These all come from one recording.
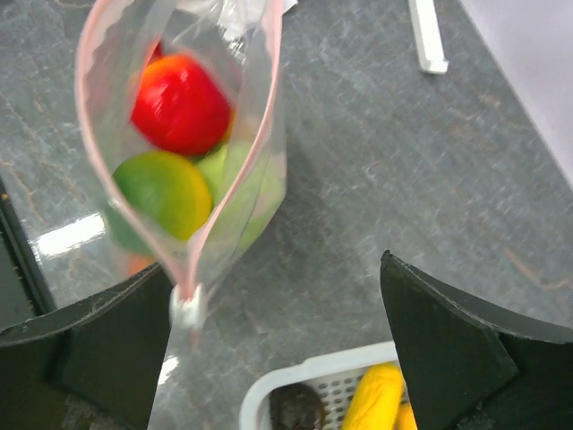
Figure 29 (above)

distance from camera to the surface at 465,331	0.081 m
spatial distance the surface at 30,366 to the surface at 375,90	0.517 m
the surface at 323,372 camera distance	0.306 m
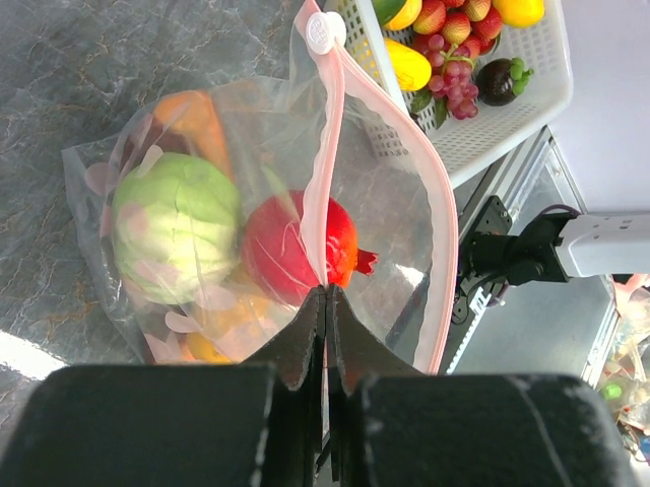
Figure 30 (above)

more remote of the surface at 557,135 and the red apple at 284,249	The surface at 557,135
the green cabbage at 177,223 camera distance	0.229 m
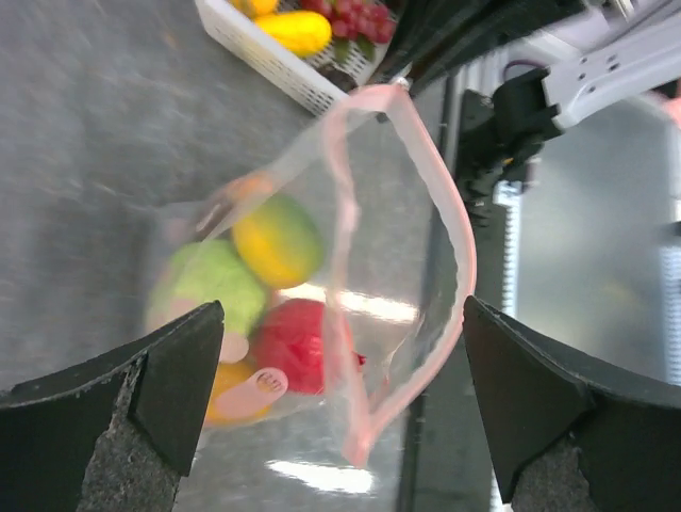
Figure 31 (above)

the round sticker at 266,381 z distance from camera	0.301 m
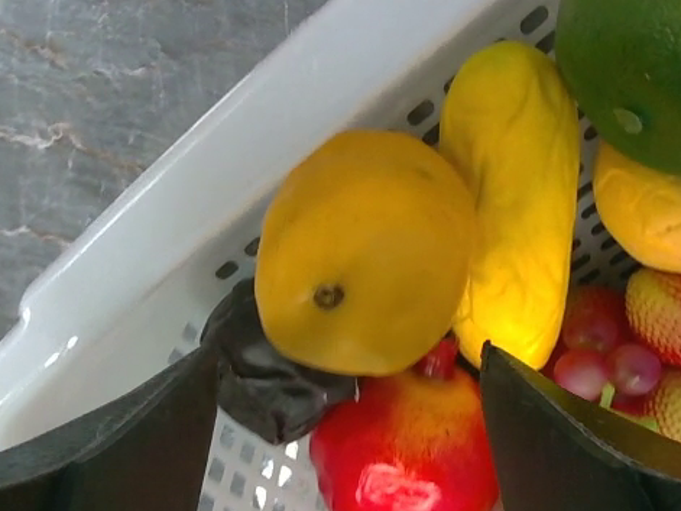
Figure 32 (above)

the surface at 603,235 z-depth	0.227 m
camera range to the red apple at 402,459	0.188 m
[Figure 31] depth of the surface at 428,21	0.209 m
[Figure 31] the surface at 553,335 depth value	0.603 m
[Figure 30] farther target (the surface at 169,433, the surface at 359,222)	The surface at 359,222
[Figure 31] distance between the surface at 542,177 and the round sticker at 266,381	0.561 m
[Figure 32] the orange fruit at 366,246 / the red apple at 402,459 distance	0.096 m
